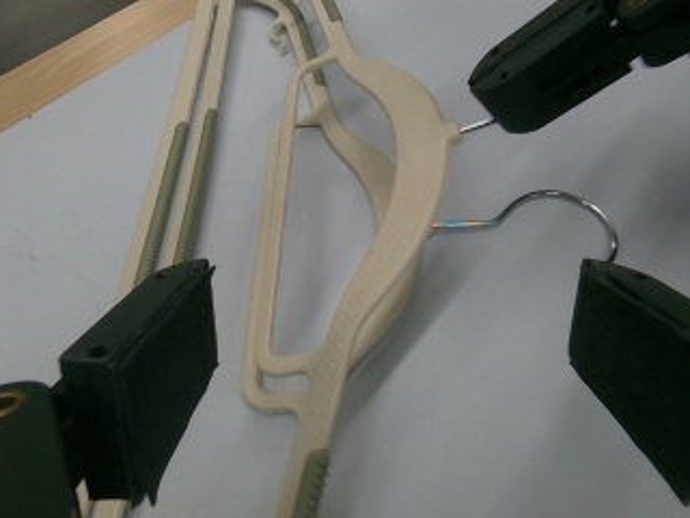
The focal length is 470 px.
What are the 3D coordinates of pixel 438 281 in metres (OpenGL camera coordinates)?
(0.038, -0.009, -0.192)

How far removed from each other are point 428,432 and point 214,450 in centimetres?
7.4

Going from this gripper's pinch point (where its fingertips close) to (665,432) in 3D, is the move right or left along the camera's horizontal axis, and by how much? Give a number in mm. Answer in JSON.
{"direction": "right", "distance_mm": 42}

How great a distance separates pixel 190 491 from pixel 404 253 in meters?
0.106

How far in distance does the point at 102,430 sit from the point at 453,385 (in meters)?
0.127

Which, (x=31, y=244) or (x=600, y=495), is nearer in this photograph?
(x=600, y=495)

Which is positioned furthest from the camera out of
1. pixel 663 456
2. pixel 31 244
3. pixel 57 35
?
pixel 57 35

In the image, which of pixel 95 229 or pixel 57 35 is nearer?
pixel 95 229

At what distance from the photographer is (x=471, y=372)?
0.558 feet

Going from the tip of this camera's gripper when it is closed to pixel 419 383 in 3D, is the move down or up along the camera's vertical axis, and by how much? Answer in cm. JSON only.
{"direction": "down", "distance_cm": 3.8}

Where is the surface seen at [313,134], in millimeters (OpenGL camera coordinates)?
(-16, 65, -246)

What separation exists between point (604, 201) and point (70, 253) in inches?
9.60

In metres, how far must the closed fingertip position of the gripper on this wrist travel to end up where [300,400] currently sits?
0.073

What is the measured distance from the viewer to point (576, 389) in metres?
0.164

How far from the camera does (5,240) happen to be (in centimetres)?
22.2

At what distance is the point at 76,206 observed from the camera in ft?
0.756

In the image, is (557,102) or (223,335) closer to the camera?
(557,102)

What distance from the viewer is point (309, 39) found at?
286 mm

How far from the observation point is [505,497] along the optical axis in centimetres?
14.7

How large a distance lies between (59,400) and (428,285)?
146 millimetres

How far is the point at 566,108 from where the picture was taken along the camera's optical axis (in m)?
0.143

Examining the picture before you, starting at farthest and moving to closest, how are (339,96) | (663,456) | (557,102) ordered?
(339,96) > (557,102) > (663,456)

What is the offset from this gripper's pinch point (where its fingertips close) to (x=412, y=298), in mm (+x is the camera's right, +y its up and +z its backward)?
(18, -9, -75)

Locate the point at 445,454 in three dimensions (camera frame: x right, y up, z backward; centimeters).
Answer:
(3.3, -6.5, -15.6)

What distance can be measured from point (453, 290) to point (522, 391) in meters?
0.046

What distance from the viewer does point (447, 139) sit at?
16.2 centimetres

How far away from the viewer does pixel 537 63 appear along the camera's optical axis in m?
0.134
